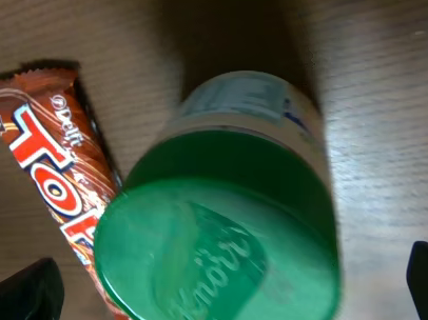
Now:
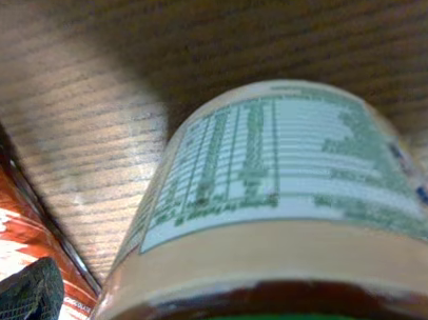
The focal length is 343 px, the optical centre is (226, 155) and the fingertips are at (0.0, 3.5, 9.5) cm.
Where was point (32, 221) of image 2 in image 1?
[95, 145]
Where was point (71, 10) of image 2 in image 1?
[133, 12]
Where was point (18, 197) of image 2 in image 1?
[90, 127]
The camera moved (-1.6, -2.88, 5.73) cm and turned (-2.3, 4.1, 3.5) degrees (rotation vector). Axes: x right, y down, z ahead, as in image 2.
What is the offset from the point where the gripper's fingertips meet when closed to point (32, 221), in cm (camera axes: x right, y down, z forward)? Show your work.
Same point in image 1: (95, 145)
Lens distortion: small
With the camera's turn undone = (95, 145) rotated by (2.3, -4.1, -3.5) degrees = (65, 140)
Shift in y = 140 - 221 = -81 px
Pixels from centre = 140 - 155 = -15 px
Depth = (focal length · move down - pixels from centre · move ahead) / shift = (343 · (-2.88) - (-15) · 5.73) / (-81) = (-987.84 - (-85.95)) / (-81) = -901.89 / (-81) = 11.1 cm
Right of the camera = (x - centre x) · depth / focal length = (32 - 226) · 11.1 / 343 = -6.3 cm
Down from the camera = (y - centre y) · depth / focal length = (221 - 155) · 11.1 / 343 = 2.1 cm
Offset = (right, down, depth) - fingertips = (-6.3, 2.1, 11.1) - (0.0, 3.5, 9.5) = (-6.3, -1.4, 1.6) cm
Would the fingertips close on that exact spot? no
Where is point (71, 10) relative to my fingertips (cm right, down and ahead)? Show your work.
Same point in image 1: (133, 12)
Lens distortion: small
With the camera's turn undone = (133, 12) rotated by (2.3, -4.1, -3.5) degrees = (95, -1)
Shift in x = 95 - 71 = 24 px
Pixels from centre = 95 - 226 = -131 px
Depth = (focal length · move right - pixels from centre · move ahead) / shift = (343 · (-1.6) - (-131) · 5.73) / 24 = (-548.8 - (-750.63)) / 24 = 201.83 / 24 = 8.4 cm
Right of the camera = (x - centre x) · depth / focal length = (71 - 226) · 8.4 / 343 = -3.8 cm
Down from the camera = (y - centre y) · depth / focal length = (10 - 155) · 8.4 / 343 = -3.6 cm
Offset = (right, down, depth) - fingertips = (-3.8, -3.6, 8.4) - (0.0, 3.5, 9.5) = (-3.8, -7.1, -1.1) cm
Would the fingertips close on that exact spot? no
